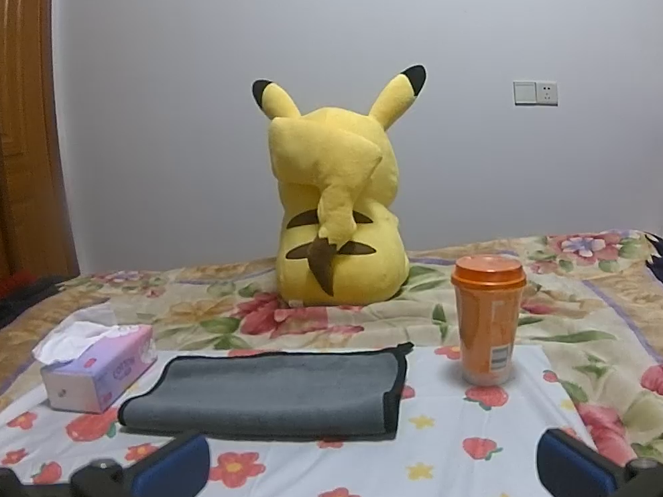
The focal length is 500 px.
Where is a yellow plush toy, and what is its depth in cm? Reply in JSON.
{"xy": [334, 161], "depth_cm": 78.5}
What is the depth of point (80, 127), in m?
1.768
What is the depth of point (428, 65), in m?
1.660
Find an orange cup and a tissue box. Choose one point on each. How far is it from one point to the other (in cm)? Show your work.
Orange cup: at (491, 285), depth ~ 50.4 cm
Tissue box: at (84, 384), depth ~ 51.0 cm
Difference across the image ~ 47.7 cm
Depth difference = 51.0 - 50.4 = 0.6 cm
Distance = sqrt(difference across the image**2 + depth difference**2) = sqrt(47.7**2 + 0.6**2) = 47.7 cm
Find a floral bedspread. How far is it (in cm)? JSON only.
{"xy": [658, 381], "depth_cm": 55.2}
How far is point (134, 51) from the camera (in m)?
1.650
